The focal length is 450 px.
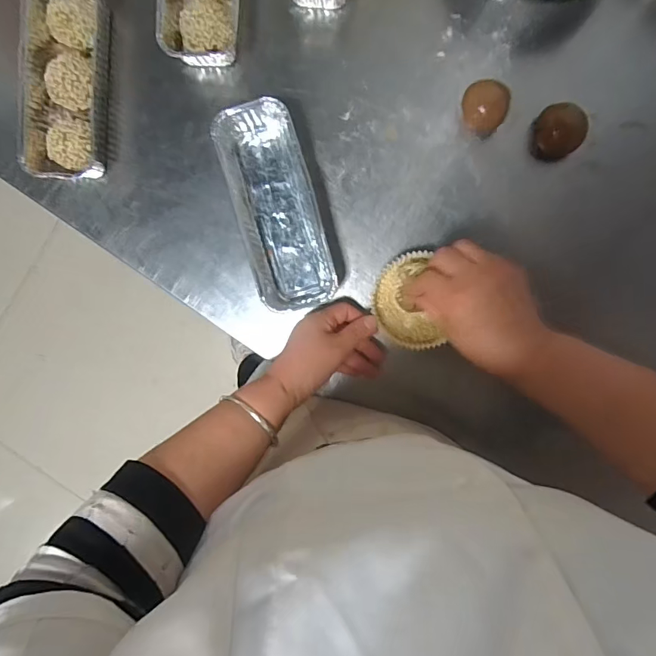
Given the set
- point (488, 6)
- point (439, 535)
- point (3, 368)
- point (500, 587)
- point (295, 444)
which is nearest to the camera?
point (500, 587)

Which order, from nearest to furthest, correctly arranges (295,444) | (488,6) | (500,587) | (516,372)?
(500,587)
(516,372)
(295,444)
(488,6)

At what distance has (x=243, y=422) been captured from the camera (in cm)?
37.9

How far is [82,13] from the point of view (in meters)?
0.45

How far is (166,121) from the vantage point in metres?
0.48

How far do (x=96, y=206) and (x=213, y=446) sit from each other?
308mm

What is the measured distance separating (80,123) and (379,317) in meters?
0.37

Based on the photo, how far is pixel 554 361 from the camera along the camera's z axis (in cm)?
34.8

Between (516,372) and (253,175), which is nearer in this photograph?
(516,372)

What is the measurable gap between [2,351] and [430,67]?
1.46m

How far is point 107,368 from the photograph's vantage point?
153.0 cm

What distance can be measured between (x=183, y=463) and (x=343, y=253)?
10.48 inches

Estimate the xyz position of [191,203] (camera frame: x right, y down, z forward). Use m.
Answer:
(-0.149, -0.136, 0.487)

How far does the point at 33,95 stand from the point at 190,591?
49.8cm

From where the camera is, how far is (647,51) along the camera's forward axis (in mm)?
476

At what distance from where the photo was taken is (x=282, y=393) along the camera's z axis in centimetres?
39.6

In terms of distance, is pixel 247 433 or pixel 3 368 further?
pixel 3 368

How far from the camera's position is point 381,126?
1.550 ft

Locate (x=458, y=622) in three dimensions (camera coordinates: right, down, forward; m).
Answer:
(0.051, 0.114, 0.172)

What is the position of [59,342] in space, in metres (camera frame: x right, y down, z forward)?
(-0.842, 0.046, 1.399)

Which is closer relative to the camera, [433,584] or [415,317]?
[433,584]

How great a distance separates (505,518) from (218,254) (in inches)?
15.18

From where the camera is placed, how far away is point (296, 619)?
0.583 feet
